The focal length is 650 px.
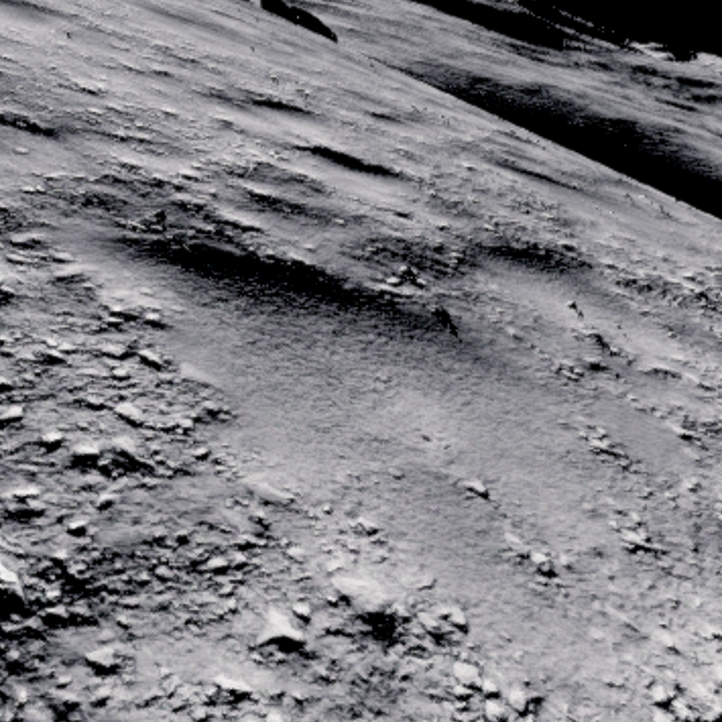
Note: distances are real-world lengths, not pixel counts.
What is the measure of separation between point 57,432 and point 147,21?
5.77 metres

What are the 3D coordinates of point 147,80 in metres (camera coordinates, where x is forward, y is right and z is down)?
(3.76, -1.31, -1.74)

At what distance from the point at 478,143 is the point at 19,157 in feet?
15.6

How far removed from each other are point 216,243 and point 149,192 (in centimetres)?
40

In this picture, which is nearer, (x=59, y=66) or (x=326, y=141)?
(x=59, y=66)

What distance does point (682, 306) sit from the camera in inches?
144

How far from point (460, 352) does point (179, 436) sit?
1.10m

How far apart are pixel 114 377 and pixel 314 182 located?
206cm

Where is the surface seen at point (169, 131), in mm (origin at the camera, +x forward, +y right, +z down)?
(3035, -942, -1137)

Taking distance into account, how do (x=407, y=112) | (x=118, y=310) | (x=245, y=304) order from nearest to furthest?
(x=118, y=310) → (x=245, y=304) → (x=407, y=112)

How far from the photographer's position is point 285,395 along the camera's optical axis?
62.0 inches

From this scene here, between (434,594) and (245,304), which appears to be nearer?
(434,594)

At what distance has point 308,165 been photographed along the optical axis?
3.40 m

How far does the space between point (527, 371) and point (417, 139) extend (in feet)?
11.4

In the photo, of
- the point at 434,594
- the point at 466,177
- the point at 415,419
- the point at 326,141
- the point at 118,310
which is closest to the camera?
the point at 434,594

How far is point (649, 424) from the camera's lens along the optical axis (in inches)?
88.6

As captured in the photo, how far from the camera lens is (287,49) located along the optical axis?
7.27m

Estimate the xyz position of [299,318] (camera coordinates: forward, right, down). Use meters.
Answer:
(1.93, -0.19, -0.13)

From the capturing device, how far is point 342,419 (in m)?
1.59

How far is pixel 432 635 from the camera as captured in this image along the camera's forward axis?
3.84 feet

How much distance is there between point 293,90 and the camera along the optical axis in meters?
5.20

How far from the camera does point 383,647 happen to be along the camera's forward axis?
1107 mm

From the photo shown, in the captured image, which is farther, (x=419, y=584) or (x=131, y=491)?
(x=419, y=584)
